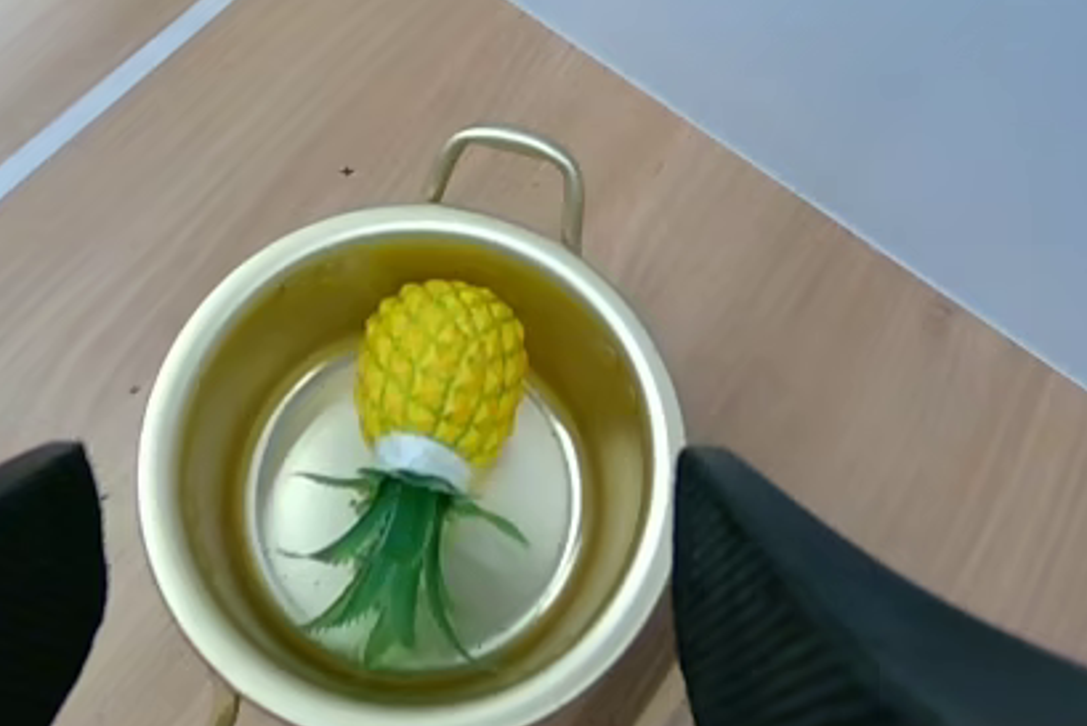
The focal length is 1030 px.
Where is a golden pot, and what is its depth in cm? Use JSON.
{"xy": [205, 442], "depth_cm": 30.2}
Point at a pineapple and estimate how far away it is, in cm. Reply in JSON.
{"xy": [439, 368], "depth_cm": 31.0}
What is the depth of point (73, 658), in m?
0.109
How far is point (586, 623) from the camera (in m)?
0.282
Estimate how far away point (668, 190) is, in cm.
42.2
